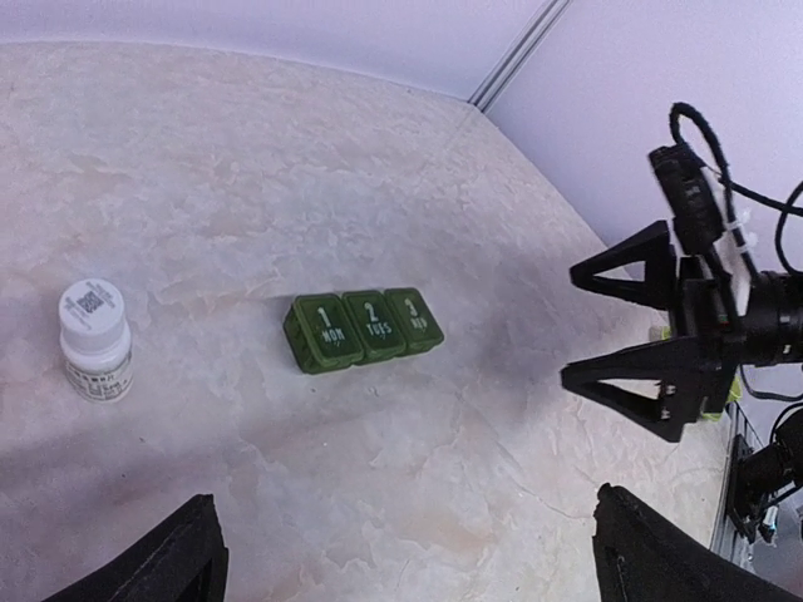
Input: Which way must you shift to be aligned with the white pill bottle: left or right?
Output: left
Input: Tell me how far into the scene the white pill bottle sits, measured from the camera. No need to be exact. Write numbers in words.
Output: thirteen centimetres
